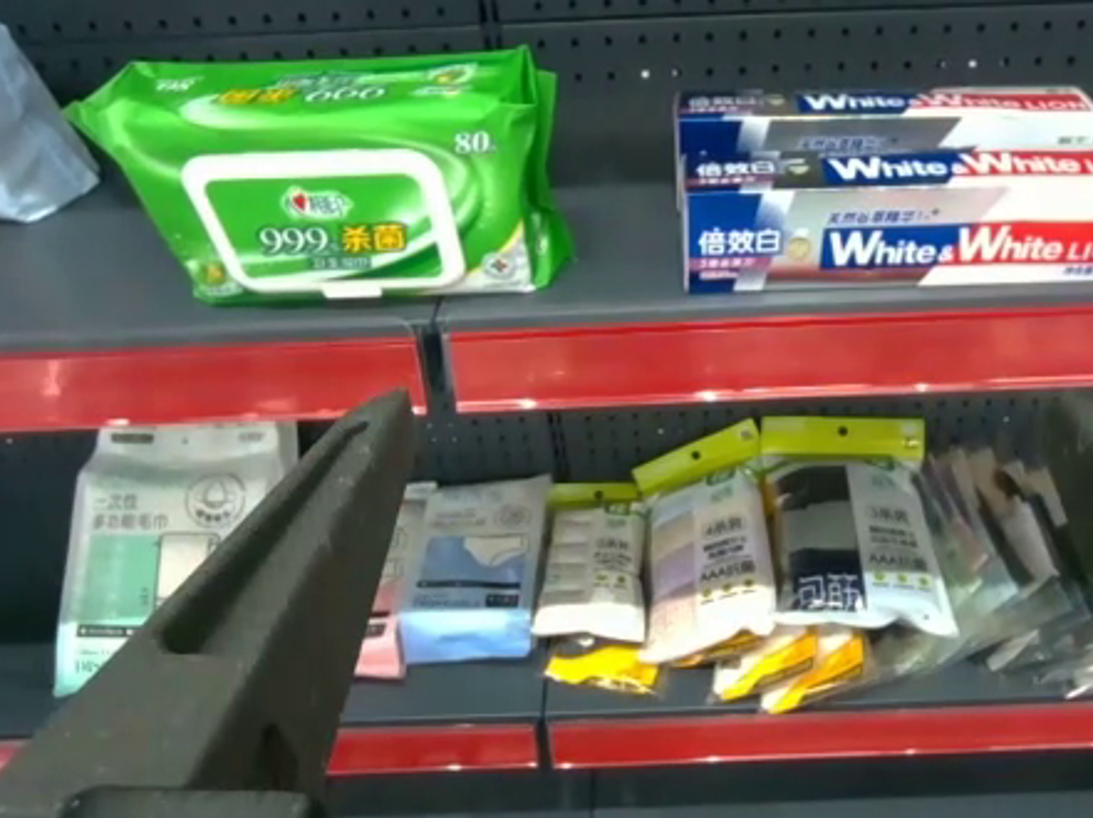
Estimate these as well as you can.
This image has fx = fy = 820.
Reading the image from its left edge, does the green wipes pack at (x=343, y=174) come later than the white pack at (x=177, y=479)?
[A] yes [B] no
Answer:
A
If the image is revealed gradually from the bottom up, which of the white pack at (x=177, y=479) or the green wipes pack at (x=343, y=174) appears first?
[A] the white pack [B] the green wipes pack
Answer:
A
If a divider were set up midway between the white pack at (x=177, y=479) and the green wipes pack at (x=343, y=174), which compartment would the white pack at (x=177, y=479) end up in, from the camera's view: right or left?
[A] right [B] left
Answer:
B
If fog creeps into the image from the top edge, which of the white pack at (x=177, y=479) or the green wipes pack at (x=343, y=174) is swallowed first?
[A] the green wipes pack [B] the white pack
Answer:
A
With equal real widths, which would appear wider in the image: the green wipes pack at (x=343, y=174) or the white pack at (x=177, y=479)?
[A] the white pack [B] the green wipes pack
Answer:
B
